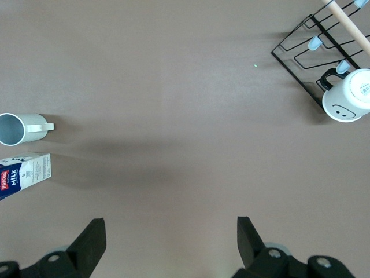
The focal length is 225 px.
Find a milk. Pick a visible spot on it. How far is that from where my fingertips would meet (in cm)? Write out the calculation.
Where the fingertips would meet: at (171, 221), depth ≈ 16.4 cm
Milk: at (26, 173), depth ≈ 52.8 cm
Forward = object depth − fingertip depth = 52.8 − 16.4 = 36.4 cm
Right of the fingertips ≈ -37.1 cm
Down from the fingertips ≈ 2.0 cm
Distance = √(forward² + right² + down²) = √(36.4² + (-37.1)² + 2.0²) = 52.0 cm
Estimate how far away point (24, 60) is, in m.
0.614
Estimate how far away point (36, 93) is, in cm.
62.7
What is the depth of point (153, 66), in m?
0.600
